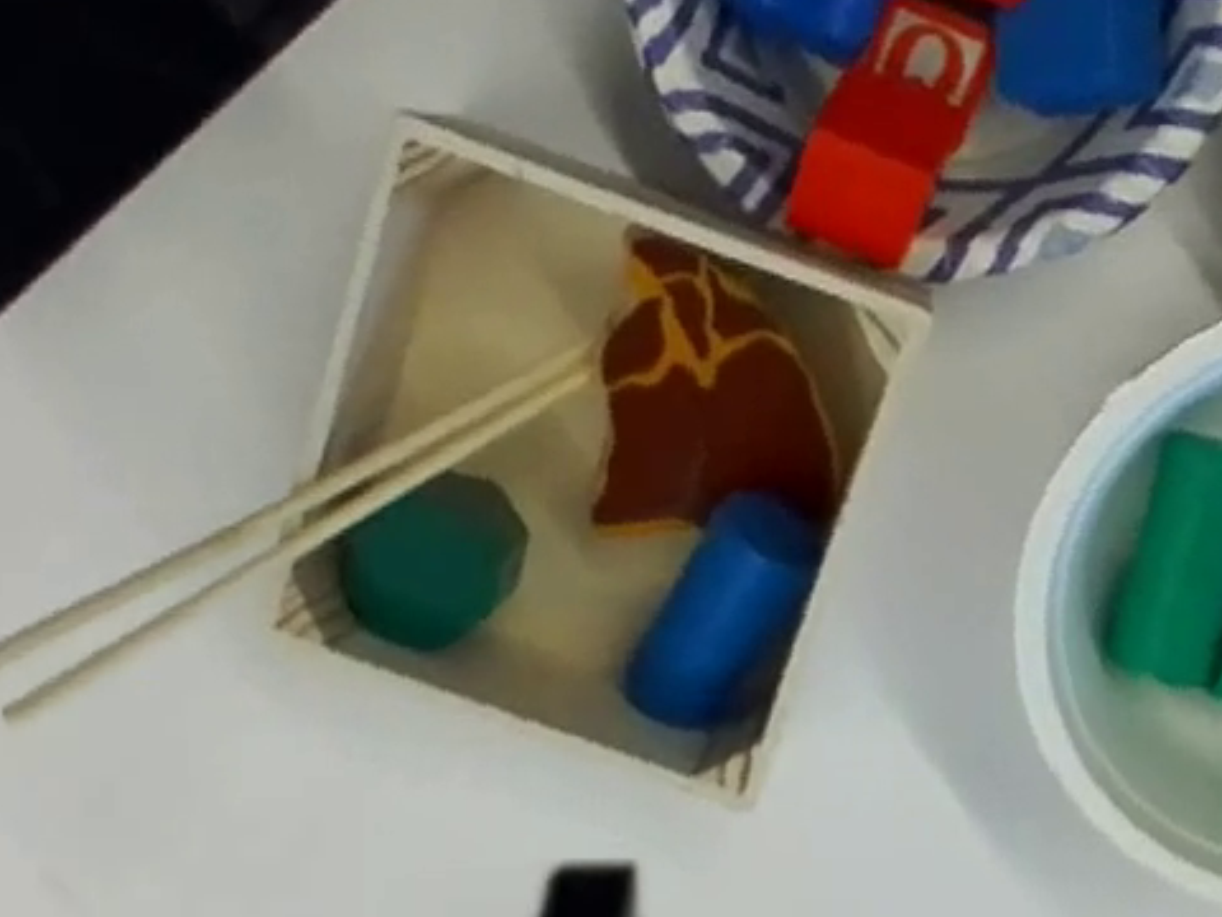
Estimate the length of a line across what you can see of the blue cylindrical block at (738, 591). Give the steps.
Real size ≈ 6.8 cm
Edges: (660, 724), (788, 509)
Size in the image = √((788 - 660)² + (724 - 509)²) = 250 px
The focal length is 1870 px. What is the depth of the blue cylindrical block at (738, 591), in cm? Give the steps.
Distance from the camera = focal length × real size / size in the image = 1870 × 6.8 / 250 = 50.9 cm
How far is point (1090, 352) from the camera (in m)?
0.496
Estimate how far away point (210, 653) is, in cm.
52.5
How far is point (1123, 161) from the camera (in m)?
0.453
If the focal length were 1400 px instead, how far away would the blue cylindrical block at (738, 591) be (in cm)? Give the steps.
Distance from the camera = focal length × real size / size in the image = 1400 × 6.8 / 250 = 38.1 cm
